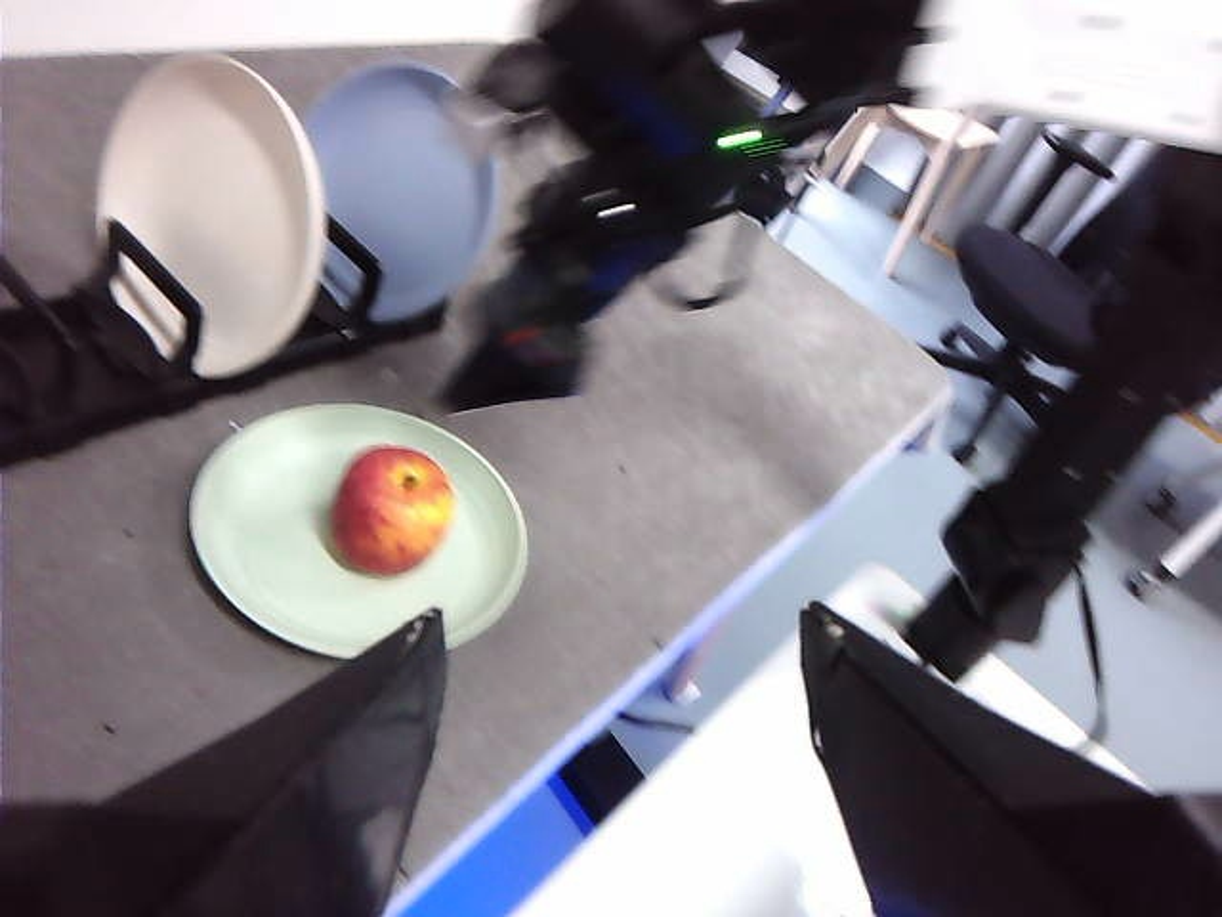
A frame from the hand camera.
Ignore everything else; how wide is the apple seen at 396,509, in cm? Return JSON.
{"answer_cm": 6.9}

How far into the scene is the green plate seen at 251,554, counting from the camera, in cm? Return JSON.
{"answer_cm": 52.2}

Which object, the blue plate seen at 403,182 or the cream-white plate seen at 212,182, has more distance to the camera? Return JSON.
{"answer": "blue plate"}

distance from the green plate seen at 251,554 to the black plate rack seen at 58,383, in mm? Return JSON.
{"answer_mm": 167}

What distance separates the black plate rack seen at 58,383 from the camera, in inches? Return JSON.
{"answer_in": 21.3}

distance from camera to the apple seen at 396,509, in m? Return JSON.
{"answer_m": 0.517}

